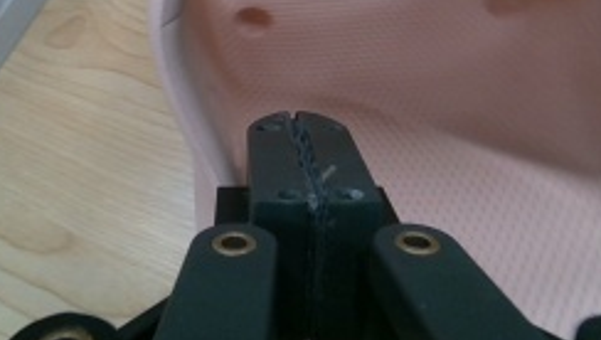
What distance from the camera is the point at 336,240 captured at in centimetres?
8.1

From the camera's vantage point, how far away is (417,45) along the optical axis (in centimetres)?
15.8

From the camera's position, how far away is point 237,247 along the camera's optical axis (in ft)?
0.246

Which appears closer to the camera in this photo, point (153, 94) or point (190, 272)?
point (190, 272)

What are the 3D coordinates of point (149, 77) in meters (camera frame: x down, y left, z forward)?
(-0.029, 0.047, 0.162)

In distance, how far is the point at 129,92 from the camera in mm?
161

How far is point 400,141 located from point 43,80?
11.4 centimetres

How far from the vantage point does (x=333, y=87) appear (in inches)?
6.31

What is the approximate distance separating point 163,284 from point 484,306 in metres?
0.094

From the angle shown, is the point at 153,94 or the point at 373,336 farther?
the point at 153,94

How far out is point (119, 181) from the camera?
15.0 cm

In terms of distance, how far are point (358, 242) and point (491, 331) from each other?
2.5cm

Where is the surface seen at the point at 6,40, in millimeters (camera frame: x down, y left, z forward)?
(-43, 99, 169)

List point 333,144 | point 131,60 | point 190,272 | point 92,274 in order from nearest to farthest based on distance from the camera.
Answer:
point 190,272, point 333,144, point 92,274, point 131,60

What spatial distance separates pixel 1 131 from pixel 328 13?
0.109 m

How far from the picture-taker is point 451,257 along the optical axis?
7.3cm

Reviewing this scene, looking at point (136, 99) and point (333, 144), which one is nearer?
point (333, 144)

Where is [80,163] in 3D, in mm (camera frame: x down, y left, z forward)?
(-2, 65, 153)

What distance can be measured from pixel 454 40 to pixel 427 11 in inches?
0.49

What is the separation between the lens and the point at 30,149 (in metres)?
0.157

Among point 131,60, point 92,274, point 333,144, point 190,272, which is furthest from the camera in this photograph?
point 131,60

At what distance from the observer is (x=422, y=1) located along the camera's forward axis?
0.521ft

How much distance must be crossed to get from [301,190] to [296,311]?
0.018 metres
